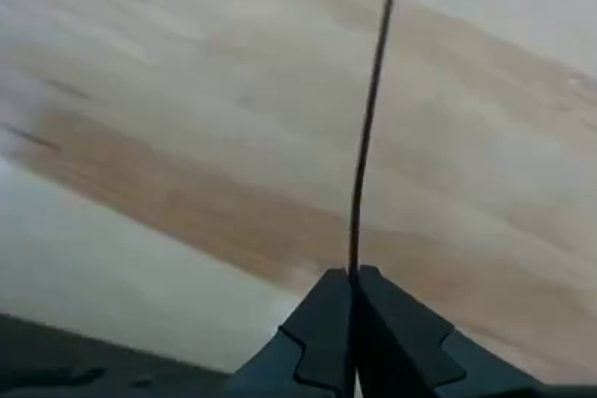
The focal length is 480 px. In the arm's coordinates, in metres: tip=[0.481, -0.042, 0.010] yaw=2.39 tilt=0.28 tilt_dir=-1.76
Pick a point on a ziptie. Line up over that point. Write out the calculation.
Ziptie: at (372, 110)
Spot straight below the gripper: (370, 264)
Offset right in the picture ~ 0.001 m
Offset up in the picture ~ 0.045 m
Picture right, in the arm's axes = (cos(yaw), sin(yaw)) = (cos(2.39), sin(2.39)) = (-0.731, 0.683)
Picture up, in the arm's axes = (-sin(yaw), cos(yaw)) = (-0.683, -0.731)
Move = offset right * picture right + offset up * picture up = 0.001 * (-0.731, 0.683) + 0.045 * (-0.683, -0.731) = (-0.031, -0.032) m
Target = tip + move = (0.481, -0.042) + (-0.031, -0.032) = (0.450, -0.074) m
Distance to move = sqrt((-0.031)**2 + (-0.032)**2) = 0.045 m
Lined up before the move (within 0.02 m)? 0.045 >= 0.02, so no
